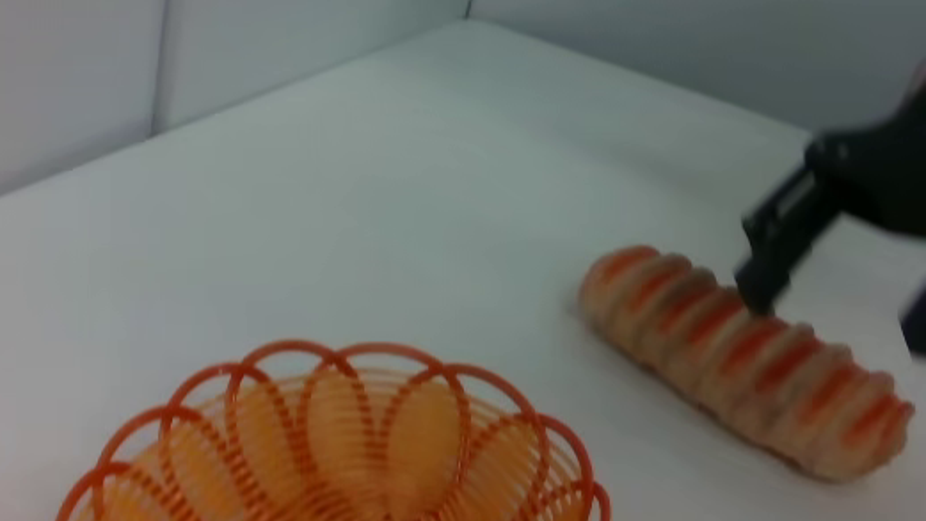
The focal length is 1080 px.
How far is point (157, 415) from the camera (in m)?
0.308
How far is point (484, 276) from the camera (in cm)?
51.0
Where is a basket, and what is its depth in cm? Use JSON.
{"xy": [333, 500], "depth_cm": 34.0}
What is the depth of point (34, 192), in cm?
49.7
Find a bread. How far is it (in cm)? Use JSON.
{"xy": [749, 358], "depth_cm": 42.1}
